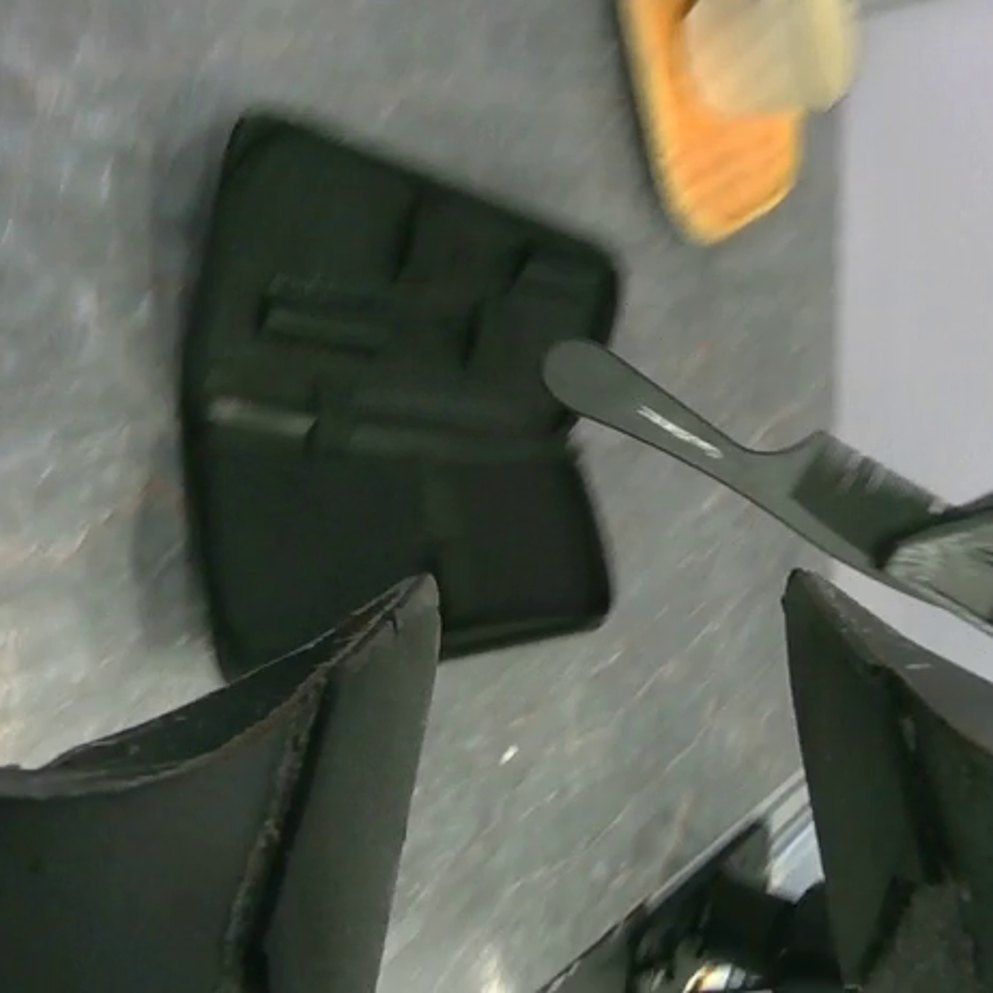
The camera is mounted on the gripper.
end effector to the case at (377, 433) axial: 16 cm
the case at (377, 433) left-right offset relative to the gripper: left by 10 cm
gripper tip distance to the black comb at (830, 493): 16 cm
